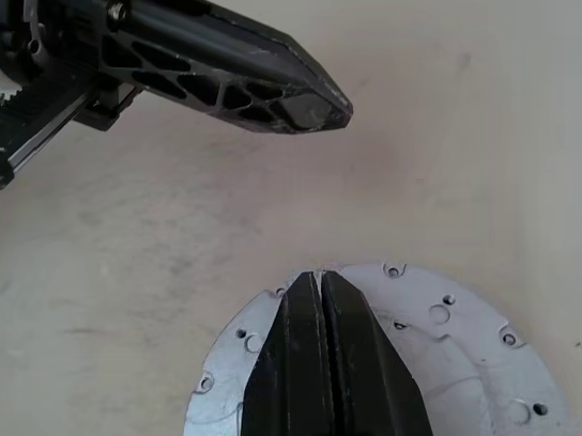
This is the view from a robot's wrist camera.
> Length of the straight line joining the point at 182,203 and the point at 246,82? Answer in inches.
2.7
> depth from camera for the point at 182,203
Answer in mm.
161
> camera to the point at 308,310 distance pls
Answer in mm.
83
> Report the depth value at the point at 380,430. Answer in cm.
5.9
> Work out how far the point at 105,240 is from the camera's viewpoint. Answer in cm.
15.9
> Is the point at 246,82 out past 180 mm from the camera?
No.
